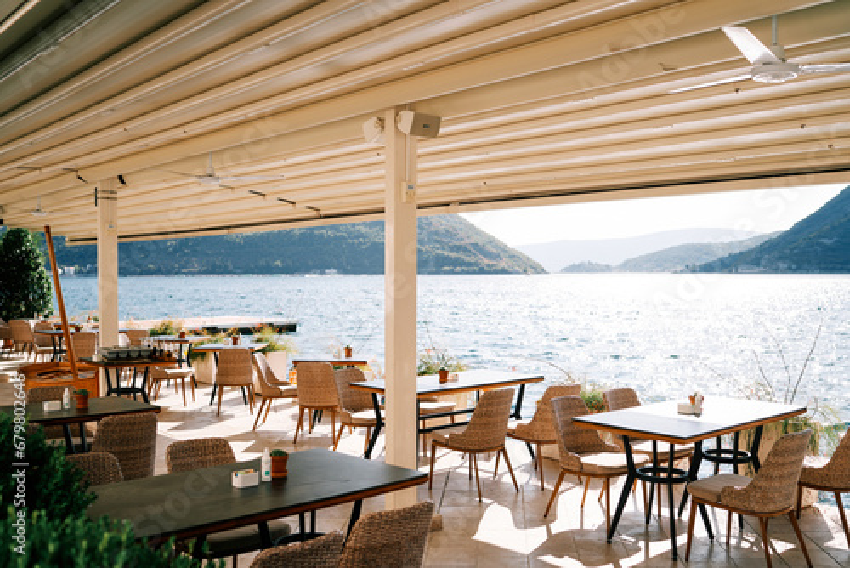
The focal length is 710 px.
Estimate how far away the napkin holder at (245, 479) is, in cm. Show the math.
Edge pixels: (231, 478), (259, 478)
Real size ≈ 13.9 cm
Size in the image = 259 - 231 = 28 px
Distance = focal length × real size / size in the image = 710 × 13.9 / 28 = 352.5 cm
